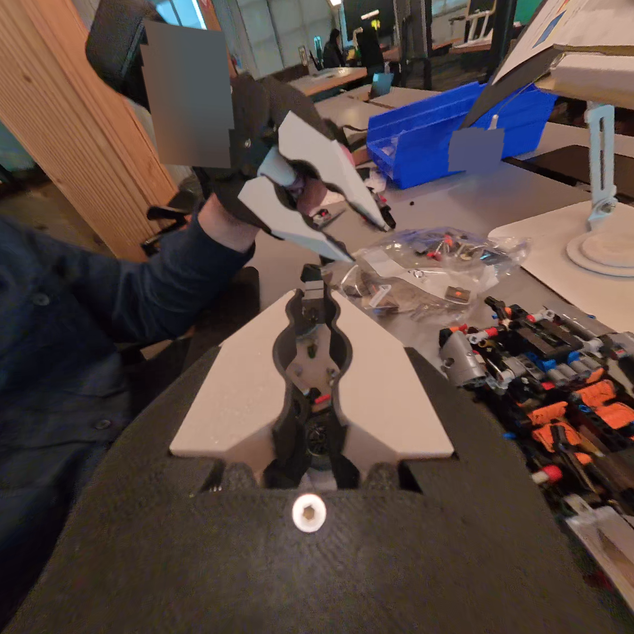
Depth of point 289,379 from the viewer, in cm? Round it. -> 29
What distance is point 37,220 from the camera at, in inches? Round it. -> 84
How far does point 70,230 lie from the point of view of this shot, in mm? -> 2293
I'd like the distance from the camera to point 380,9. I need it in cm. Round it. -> 491
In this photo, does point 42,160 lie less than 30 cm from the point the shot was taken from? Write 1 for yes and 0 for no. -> 0
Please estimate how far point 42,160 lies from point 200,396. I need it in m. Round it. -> 0.78
